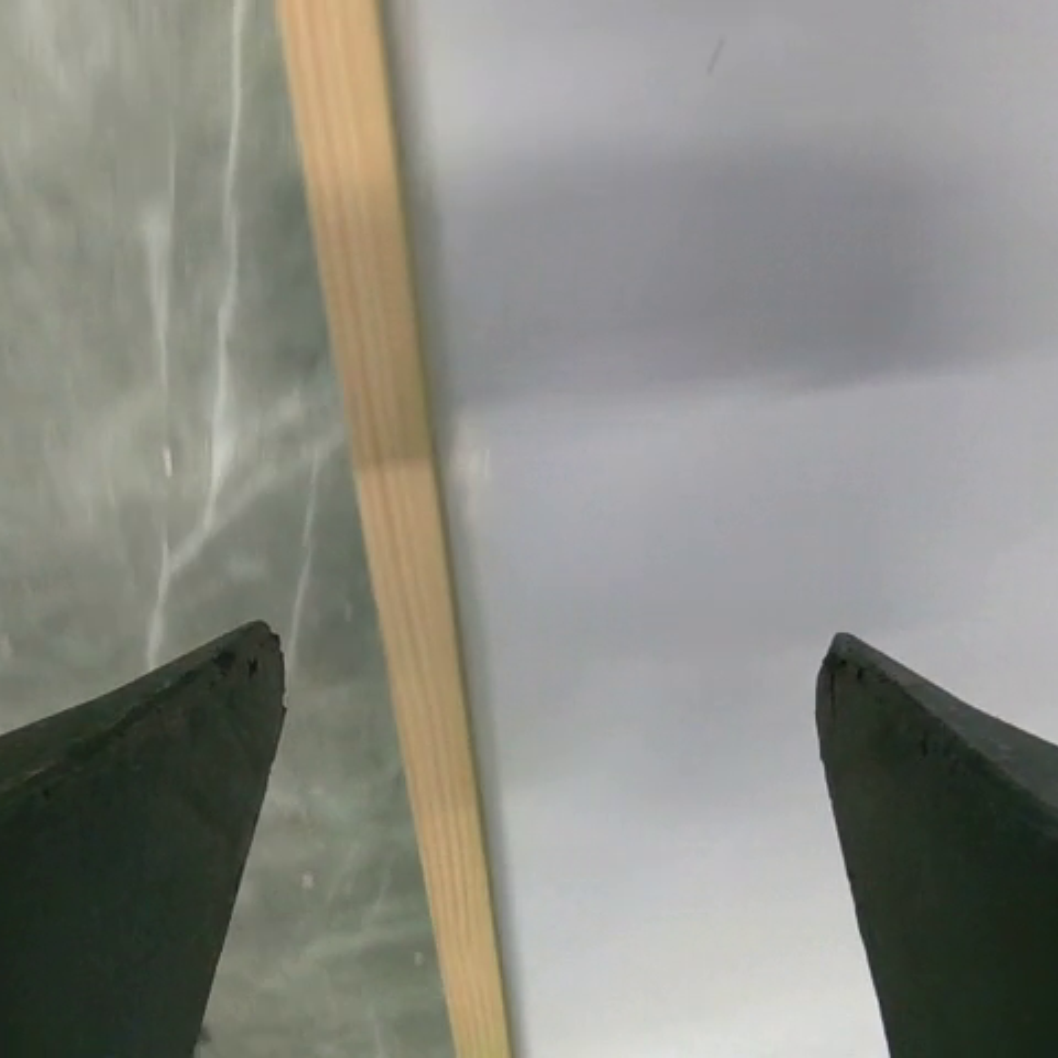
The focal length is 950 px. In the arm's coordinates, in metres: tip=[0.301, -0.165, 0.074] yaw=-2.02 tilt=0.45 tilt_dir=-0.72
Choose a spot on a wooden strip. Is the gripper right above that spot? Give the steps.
Wooden strip: pixel (463, 931)
Spot straight below the gripper: (525, 498)
Gap right in the image ≈ -0.019 m
Gap up in the image ≈ -0.119 m
Image right, in the arm's axes = (cos(yaw), sin(yaw)) = (cos(-2.02), sin(-2.02)) = (-0.434, -0.901)
Image up, in the arm's axes = (-sin(yaw), cos(yaw)) = (0.901, -0.434)
Move = gap right · image right + gap up · image up = -0.019 · (-0.434, -0.901) + (-0.119) · (0.901, -0.434) = (-0.099, 0.069) m
Goal = tip + move = (0.301, -0.165) + (-0.099, 0.069) = (0.202, -0.096) m
Length of the move = √((-0.099)² + 0.069²) = 0.121 m
Lined up (within 0.02 m)? 0.121 ≥ 0.02, so no
